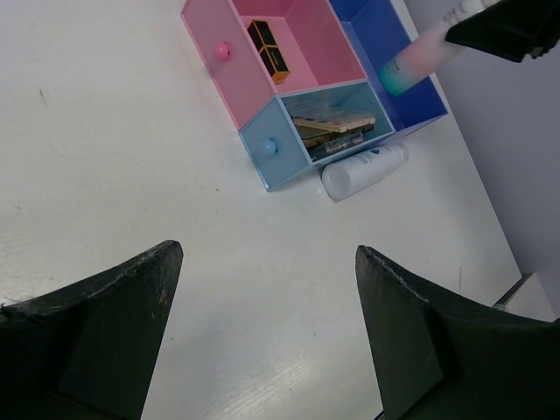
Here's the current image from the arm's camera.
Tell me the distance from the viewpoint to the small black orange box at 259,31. 0.405 meters
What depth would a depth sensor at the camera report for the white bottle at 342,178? 0.406 meters
